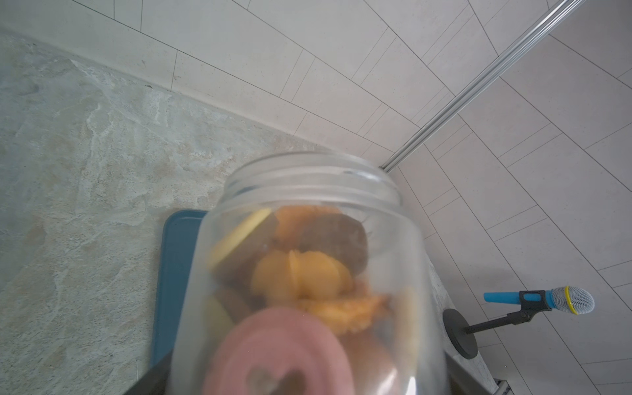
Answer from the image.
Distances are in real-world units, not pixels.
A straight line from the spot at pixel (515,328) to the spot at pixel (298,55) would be 861 mm long.
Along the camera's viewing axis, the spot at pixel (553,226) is 550 mm out.
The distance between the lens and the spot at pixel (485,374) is 564 mm.
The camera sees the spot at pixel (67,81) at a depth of 345 mm.
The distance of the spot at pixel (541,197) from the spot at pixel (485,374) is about 451 mm.
